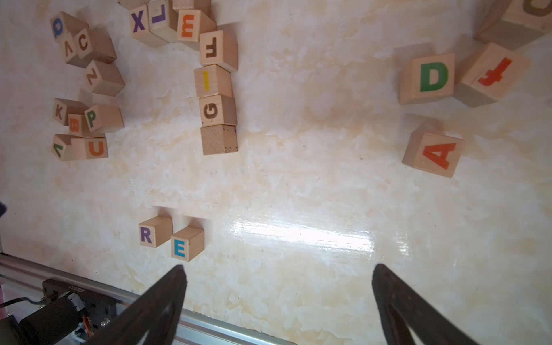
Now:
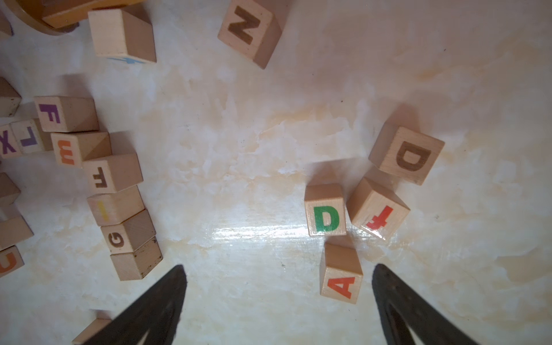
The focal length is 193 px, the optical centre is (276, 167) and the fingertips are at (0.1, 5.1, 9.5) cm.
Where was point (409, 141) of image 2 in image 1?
out of view
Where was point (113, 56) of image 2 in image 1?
out of view
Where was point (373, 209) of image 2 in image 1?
[488, 63]
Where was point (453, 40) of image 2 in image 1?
out of view
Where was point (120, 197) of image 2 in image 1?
[220, 73]
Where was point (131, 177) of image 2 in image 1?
[233, 60]
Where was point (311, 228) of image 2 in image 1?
[414, 89]
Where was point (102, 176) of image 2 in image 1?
[214, 46]
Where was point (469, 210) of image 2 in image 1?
out of view
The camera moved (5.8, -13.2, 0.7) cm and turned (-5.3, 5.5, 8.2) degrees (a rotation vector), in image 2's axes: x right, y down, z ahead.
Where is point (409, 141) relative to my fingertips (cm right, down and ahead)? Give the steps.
Match in image 1: out of view, so can't triangulate
Depth by eye ~ 12.4 cm
Right of the camera = (x - centre x) * depth / focal length = (409 - 276) * 12.4 / 193 = 8.5 cm
Down from the camera = (y - centre y) * depth / focal length = (141 - 167) * 12.4 / 193 = -1.7 cm
Offset = (right, down, depth) - fingertips = (8.5, -1.7, 12.4) - (0.1, 5.1, 9.5) = (8.4, -6.8, 2.9) cm
Between the fingers? no
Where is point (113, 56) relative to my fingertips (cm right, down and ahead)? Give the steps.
Match in image 1: out of view, so can't triangulate
Depth by eye ~ 15.1 cm
Right of the camera ~ -12.7 cm
Down from the camera ~ -8.1 cm
Offset = (right, down, depth) - fingertips = (-12.7, -8.1, 15.1) - (0.1, 5.1, 9.5) = (-12.8, -13.2, 5.6) cm
Between the fingers? no
